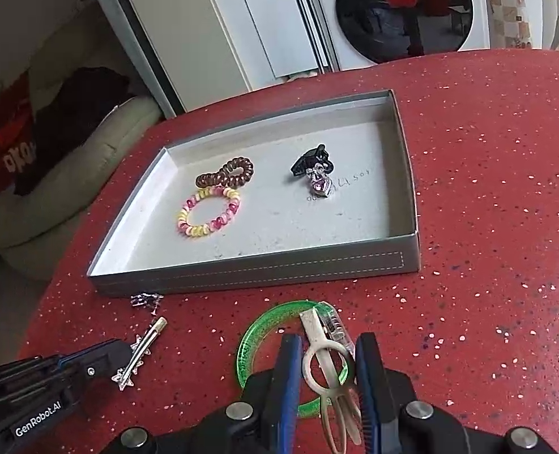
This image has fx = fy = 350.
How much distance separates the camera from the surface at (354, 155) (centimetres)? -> 32.0cm
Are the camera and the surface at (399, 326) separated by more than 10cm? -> yes
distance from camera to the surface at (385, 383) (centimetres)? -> 7.9cm
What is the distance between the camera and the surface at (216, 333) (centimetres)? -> 24.0cm
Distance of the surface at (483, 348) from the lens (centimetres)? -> 16.2cm
